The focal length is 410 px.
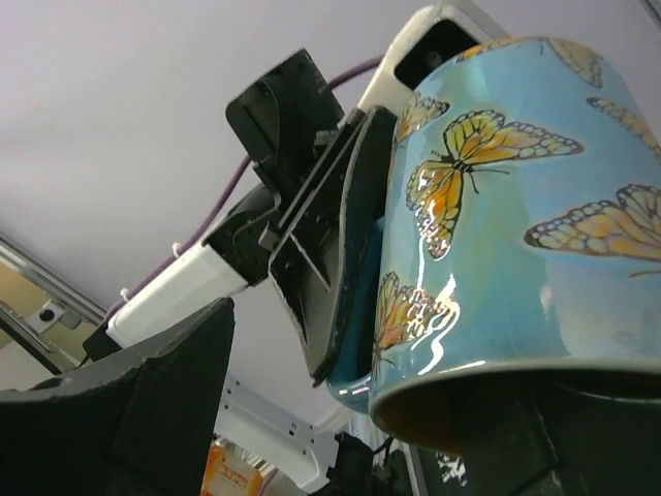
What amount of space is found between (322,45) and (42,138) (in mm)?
498

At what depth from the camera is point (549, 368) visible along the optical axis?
6.7 centimetres

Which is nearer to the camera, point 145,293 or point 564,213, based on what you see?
point 564,213

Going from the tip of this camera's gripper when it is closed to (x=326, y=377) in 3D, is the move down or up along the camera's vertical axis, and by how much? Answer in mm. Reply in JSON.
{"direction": "down", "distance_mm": 26}

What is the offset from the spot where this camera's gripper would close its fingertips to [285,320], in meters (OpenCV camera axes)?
(-0.096, 0.116, 0.654)

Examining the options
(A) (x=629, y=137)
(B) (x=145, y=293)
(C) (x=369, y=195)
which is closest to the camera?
(A) (x=629, y=137)

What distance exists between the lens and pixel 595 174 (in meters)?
0.086

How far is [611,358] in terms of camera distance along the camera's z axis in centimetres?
6.3

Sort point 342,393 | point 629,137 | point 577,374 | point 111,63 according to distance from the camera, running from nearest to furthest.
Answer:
point 577,374 < point 629,137 < point 342,393 < point 111,63

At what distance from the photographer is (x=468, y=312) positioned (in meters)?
0.080

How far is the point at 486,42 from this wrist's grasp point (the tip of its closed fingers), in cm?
13.6

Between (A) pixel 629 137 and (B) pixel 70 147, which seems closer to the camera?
(A) pixel 629 137

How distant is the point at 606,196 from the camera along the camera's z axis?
0.082 metres

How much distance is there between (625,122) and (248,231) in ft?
0.844

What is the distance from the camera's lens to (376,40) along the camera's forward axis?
626 mm

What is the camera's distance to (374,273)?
16.2 centimetres

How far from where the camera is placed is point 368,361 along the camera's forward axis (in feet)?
0.504

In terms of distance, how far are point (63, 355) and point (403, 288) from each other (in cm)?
77.1

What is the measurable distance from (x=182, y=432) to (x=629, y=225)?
10.9 centimetres

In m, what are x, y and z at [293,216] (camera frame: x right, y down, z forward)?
(-0.022, -0.019, 0.217)

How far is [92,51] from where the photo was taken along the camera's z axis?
0.631 metres

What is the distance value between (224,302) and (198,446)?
45 millimetres

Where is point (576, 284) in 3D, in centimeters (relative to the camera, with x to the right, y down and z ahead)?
(4.3, 0.6, 7.1)

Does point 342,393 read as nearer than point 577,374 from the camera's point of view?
No

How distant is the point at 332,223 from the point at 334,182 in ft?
0.065

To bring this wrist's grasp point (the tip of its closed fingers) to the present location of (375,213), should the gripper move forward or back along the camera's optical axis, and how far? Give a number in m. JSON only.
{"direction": "forward", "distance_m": 0.026}

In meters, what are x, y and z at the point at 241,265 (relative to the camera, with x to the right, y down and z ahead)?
(-0.077, 0.010, 0.332)
